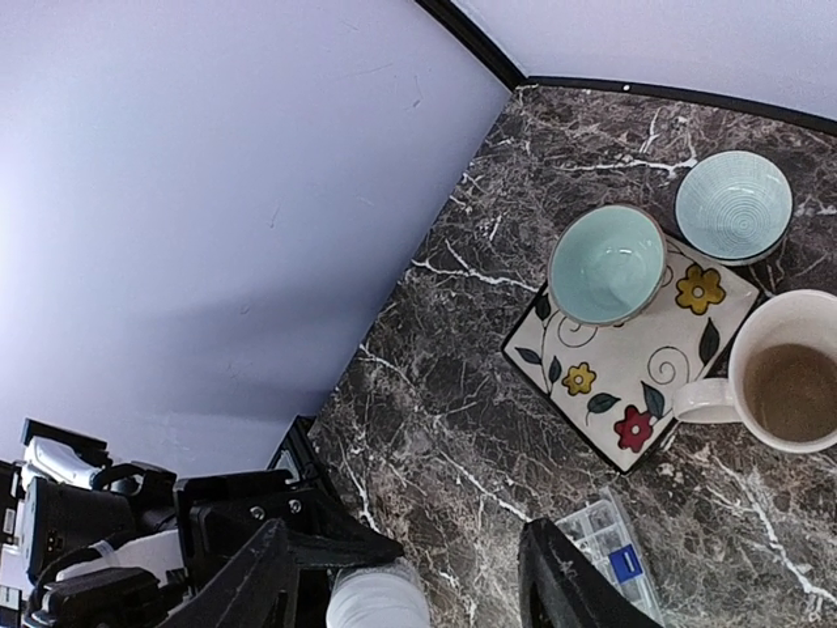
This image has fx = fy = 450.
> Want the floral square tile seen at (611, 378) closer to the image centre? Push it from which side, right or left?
right
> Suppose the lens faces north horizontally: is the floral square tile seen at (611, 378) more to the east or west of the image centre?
east
